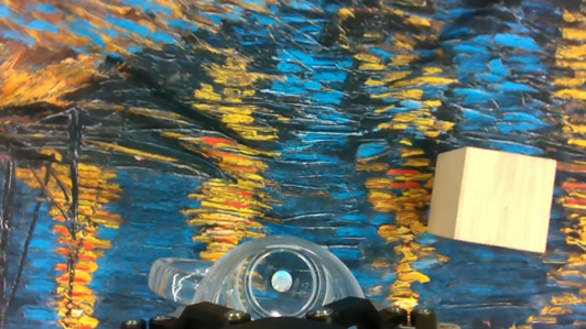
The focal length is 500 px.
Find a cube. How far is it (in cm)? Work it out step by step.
Position in the image: (494, 184)
Endpoints: (485, 244), (498, 151)
Span in pixels = √((498 − 485)² + (244 − 151)²) = 94 px
True span ≈ 6.1 cm
Distance = focal length × true span / span in pixels = 500 × 6.1 / 94 = 32.4 cm
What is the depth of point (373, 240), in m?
0.378
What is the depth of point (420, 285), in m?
0.378
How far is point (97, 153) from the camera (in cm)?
37.9
